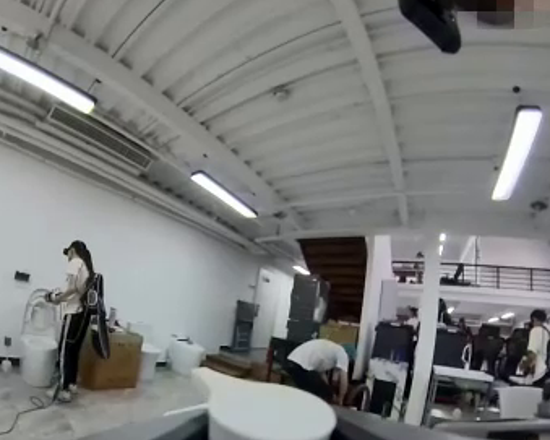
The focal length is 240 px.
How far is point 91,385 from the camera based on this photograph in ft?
5.61

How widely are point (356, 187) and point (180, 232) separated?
9.141 feet

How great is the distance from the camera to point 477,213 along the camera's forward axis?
9.597ft

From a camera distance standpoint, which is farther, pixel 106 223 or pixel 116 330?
pixel 106 223

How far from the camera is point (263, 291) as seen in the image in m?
5.74

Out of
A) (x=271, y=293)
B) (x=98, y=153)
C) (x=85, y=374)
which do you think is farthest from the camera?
(x=271, y=293)

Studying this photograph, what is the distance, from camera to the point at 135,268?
3.15 m

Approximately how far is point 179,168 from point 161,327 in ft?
7.88

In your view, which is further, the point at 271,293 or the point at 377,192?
the point at 271,293

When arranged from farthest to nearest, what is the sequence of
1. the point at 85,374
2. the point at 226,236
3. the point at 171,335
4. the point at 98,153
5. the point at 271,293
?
the point at 271,293, the point at 226,236, the point at 171,335, the point at 98,153, the point at 85,374

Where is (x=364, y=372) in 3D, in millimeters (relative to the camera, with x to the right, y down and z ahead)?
(1409, 2219, 3090)

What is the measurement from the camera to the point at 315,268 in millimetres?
4832

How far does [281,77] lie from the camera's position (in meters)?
1.90

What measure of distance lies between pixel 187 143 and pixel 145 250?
5.575 feet

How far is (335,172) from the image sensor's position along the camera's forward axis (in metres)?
2.94

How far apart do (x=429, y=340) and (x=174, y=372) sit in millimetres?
3638

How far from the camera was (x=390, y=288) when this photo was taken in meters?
4.47

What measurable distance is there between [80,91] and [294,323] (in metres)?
4.00

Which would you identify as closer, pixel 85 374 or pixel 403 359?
pixel 85 374

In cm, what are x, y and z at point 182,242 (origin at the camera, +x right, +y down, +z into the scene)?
(-155.1, 33.6, 395.9)

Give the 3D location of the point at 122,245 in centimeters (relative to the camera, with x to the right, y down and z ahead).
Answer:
(-211.3, 26.6, 305.4)

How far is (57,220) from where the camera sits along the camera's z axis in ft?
7.79

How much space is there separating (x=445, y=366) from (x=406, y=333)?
69.4cm
